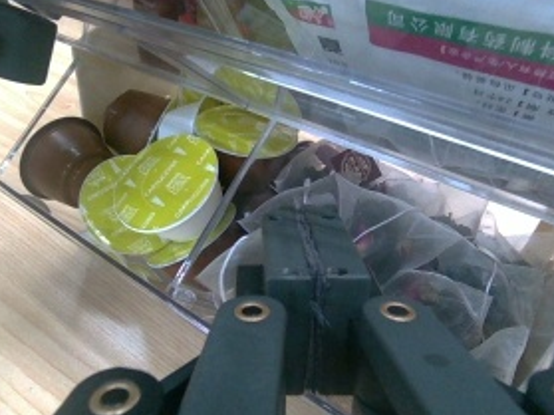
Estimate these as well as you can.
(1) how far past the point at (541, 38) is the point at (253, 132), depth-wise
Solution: About 5.2 inches.
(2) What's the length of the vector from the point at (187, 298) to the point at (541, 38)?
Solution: About 5.9 inches.
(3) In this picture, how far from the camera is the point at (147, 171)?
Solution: About 7.9 inches.
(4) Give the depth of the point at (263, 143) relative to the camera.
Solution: About 7.5 inches.
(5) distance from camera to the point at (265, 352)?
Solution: About 2.4 inches.
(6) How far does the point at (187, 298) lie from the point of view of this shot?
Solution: About 7.1 inches.
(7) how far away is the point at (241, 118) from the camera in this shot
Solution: About 8.8 inches.
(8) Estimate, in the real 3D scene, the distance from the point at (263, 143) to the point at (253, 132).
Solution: About 1.0 inches.
